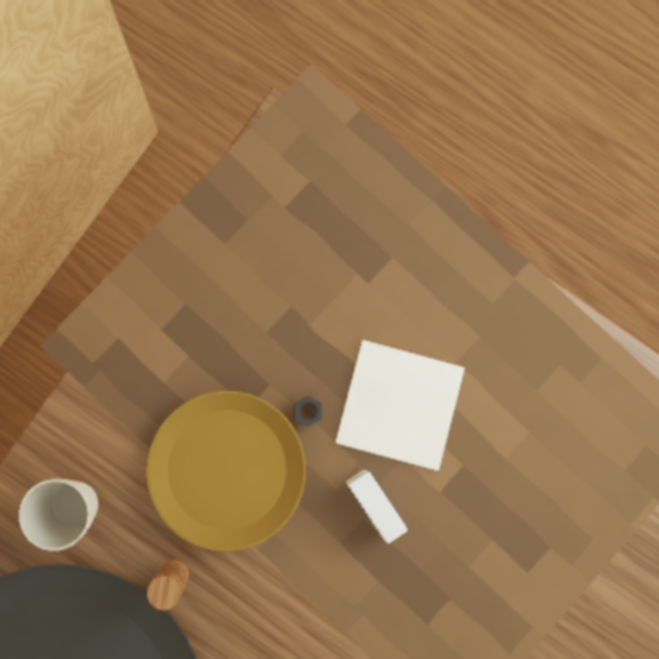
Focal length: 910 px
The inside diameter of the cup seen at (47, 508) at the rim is 5.6 cm.
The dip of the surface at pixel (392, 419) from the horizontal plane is 0 degrees.
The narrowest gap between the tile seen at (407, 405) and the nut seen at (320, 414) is 2.0 cm.
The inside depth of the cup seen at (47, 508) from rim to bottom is 8.2 cm.
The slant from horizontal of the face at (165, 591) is 0 degrees.
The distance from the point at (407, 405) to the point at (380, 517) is 11.2 cm.
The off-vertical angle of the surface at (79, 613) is 90 degrees.
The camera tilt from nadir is 7 degrees.
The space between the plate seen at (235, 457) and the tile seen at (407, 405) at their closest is 3.5 cm.
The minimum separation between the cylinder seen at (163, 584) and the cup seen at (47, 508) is 7.1 cm.
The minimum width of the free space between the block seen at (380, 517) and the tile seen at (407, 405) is 1.8 cm.
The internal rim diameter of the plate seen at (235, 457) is 14.4 cm.
